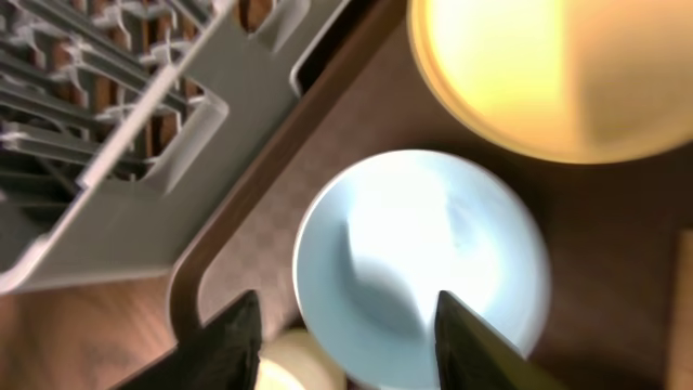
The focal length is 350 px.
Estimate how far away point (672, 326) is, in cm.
18.9
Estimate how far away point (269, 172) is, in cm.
23.4
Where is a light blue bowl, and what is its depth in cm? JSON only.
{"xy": [417, 229], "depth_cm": 21.2}
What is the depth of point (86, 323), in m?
0.26
